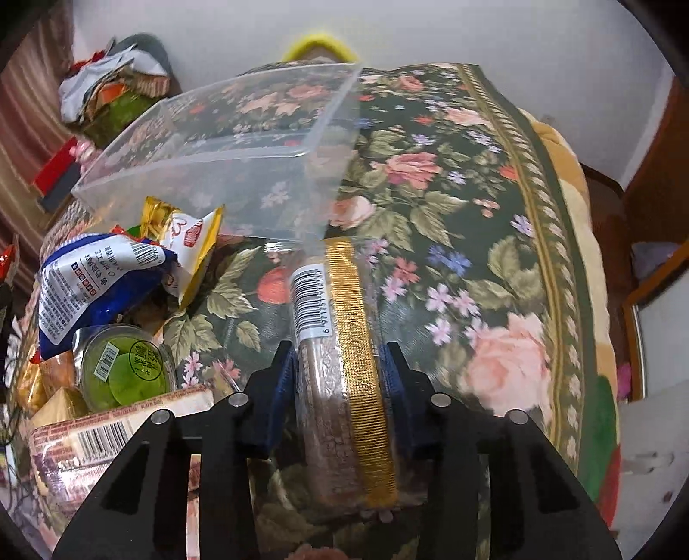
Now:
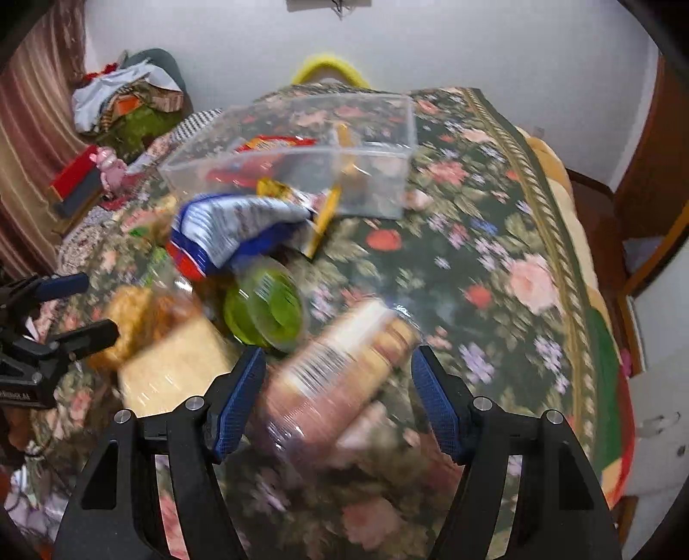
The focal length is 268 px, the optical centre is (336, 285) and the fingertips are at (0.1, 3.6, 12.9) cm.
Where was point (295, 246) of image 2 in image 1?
[172, 292]
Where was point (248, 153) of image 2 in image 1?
[151, 165]
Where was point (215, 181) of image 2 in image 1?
[125, 200]
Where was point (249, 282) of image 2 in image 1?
[90, 359]
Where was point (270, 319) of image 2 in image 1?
[113, 400]
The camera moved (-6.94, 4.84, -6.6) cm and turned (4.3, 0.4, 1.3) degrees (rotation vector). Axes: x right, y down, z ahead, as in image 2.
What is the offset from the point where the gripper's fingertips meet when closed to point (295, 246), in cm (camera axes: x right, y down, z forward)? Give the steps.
In image 1: (172, 292)
Lens distortion: too large to triangulate
Depth ≈ 20.9 cm
Right of the camera = (x - centre x) × depth / focal length = (295 - 336) × 20.9 / 268 = -3.2 cm
Down from the camera = (y - centre y) × depth / focal length = (246 - 285) × 20.9 / 268 = -3.0 cm
Offset = (right, down, depth) - fingertips = (-3.2, -3.0, 20.9) - (0.1, 3.6, 12.9) = (-3.3, -6.6, 8.0) cm
Between the fingers? no
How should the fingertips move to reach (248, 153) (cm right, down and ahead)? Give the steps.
In image 1: (151, 165)
Lens distortion: too large to triangulate
Depth ≈ 19.9 cm
Right of the camera ≈ -7.6 cm
Down from the camera ≈ -11.3 cm
Offset = (right, down, depth) - fingertips = (-7.6, -11.3, 19.9) - (0.1, 3.6, 12.9) = (-7.7, -14.9, 7.0) cm
Between the fingers? no
